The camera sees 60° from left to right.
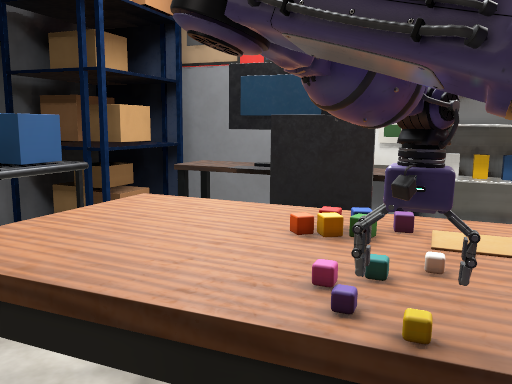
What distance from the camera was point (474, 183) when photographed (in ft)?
12.69

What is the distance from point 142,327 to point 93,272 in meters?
0.21

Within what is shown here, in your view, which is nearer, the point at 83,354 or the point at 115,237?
the point at 83,354

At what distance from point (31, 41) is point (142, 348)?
4735mm

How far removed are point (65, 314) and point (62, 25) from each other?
16.260ft

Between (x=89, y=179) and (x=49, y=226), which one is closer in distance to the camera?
(x=49, y=226)

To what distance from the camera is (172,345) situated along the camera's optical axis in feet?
2.53

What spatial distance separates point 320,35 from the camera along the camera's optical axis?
0.32 meters

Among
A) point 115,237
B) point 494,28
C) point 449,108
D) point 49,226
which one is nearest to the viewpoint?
point 494,28

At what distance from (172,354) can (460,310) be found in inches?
19.85

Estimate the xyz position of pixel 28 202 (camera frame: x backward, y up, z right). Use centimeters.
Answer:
(-469.8, -11.2, -242.8)

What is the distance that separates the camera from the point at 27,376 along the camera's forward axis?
1903 millimetres

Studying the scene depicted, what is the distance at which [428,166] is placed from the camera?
0.60 meters

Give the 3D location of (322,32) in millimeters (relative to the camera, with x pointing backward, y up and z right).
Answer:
(-312, 113, 47)

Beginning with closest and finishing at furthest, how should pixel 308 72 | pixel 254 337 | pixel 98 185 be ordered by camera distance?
pixel 308 72
pixel 254 337
pixel 98 185

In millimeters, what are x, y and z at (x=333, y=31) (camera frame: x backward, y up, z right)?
(-306, 112, 54)

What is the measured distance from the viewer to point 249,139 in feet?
16.68

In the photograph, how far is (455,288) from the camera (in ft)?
2.80

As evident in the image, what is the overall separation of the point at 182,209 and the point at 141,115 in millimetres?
3176

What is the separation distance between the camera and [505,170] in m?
3.57

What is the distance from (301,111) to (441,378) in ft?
8.44

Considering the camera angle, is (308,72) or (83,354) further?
(83,354)

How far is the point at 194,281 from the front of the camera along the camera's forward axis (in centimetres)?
87.6
